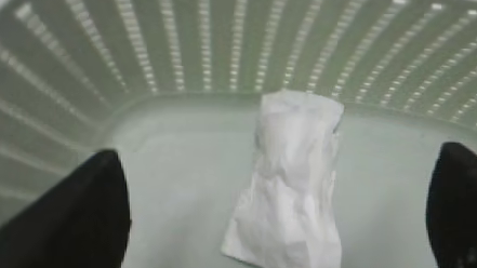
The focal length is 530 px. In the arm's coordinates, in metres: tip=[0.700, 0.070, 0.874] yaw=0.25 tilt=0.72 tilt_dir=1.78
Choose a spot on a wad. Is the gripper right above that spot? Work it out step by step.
Wad: pixel (276, 164)
Where the gripper would land: (272, 210)
Offset right in the image ≈ 0.001 m
Offset up in the image ≈ 0.017 m
Image right, in the arm's axes = (cos(yaw), sin(yaw)) = (cos(0.25), sin(0.25)) = (0.969, 0.247)
Image up, in the arm's axes = (-sin(yaw), cos(yaw)) = (-0.247, 0.969)
Move = offset right × image right + offset up × image up = 0.001 × (0.969, 0.247) + 0.017 × (-0.247, 0.969) = (-0.003, 0.017) m
New position = tip + move = (0.700, 0.070) + (-0.003, 0.017) = (0.697, 0.087) m
Distance to move = √((-0.003)² + 0.017²) = 0.017 m
Lined up (within 0.02 m)? 0.017 < 0.02, so yes
